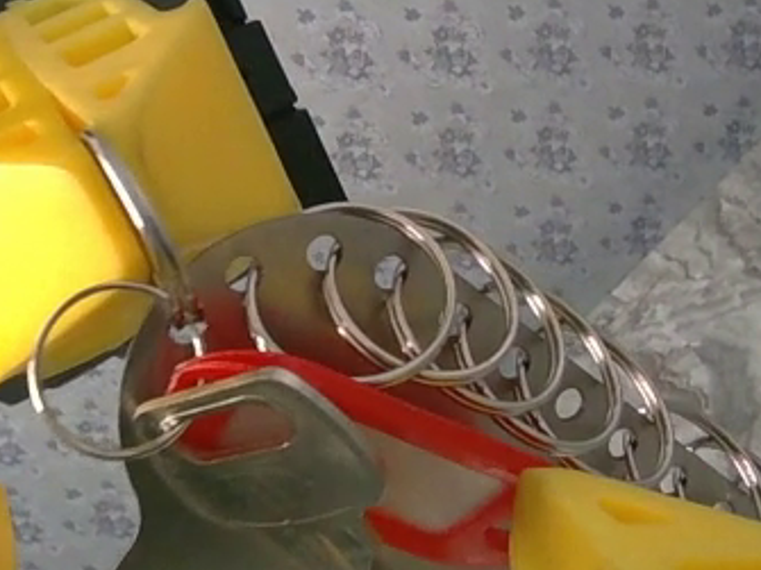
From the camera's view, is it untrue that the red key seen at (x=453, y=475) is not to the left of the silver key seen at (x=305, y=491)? No.
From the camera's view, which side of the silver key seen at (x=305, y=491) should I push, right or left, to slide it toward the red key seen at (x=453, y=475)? Left.
